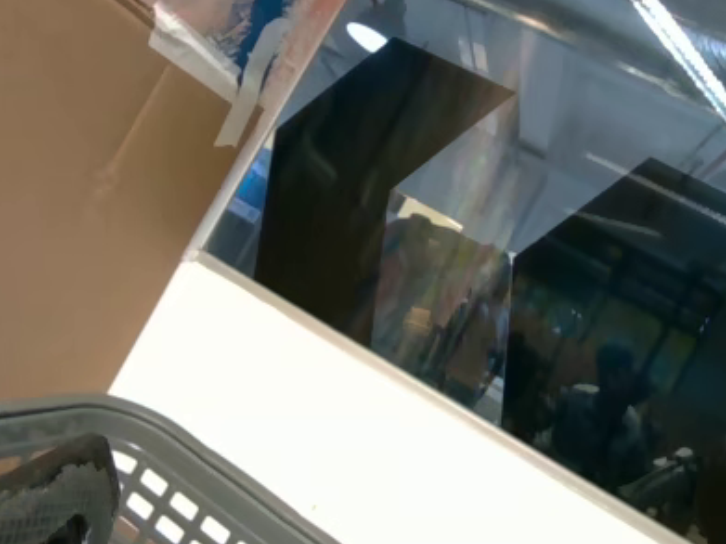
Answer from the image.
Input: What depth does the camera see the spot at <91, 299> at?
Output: The picture puts the spot at <91, 299> at a depth of 743mm.
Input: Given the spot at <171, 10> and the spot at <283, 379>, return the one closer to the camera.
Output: Of the spot at <283, 379> and the spot at <171, 10>, the one nearer the lens is the spot at <171, 10>.
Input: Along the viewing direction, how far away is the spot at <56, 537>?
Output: The distance from the camera to the spot at <56, 537> is 84mm.
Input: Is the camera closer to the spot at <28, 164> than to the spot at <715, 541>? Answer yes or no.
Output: No
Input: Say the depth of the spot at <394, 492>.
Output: Looking through the camera, the spot at <394, 492> is about 794mm away.
